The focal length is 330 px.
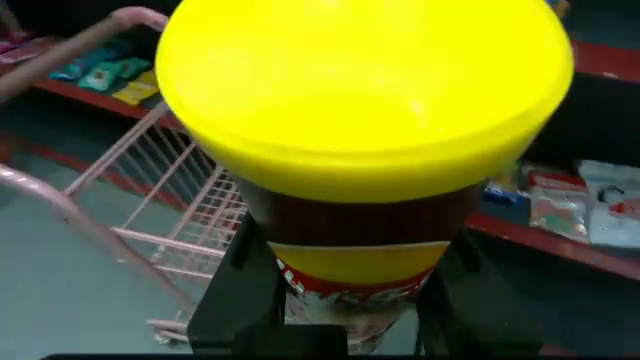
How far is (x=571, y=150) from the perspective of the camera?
0.908 m

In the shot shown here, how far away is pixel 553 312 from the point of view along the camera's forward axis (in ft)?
3.415

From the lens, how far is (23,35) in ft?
4.107

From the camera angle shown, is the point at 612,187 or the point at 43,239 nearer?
the point at 612,187

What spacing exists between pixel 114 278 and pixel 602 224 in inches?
57.24

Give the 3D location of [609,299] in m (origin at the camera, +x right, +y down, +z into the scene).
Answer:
(0.956, 0.371, 1.075)

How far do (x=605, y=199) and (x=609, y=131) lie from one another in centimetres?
20.3

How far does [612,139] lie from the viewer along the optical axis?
861 millimetres

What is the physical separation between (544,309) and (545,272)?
0.435ft

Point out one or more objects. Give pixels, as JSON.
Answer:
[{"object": "red chip can", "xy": [360, 90]}]

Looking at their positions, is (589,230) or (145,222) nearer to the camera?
(589,230)

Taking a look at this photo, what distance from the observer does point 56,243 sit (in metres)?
1.230

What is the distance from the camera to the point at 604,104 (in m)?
0.807

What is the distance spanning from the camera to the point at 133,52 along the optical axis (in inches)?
46.36

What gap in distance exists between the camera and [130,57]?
1155mm

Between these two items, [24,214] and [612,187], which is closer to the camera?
[612,187]

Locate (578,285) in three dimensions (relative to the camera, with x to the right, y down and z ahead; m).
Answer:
(0.871, 0.331, 1.094)

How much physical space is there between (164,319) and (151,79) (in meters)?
0.787
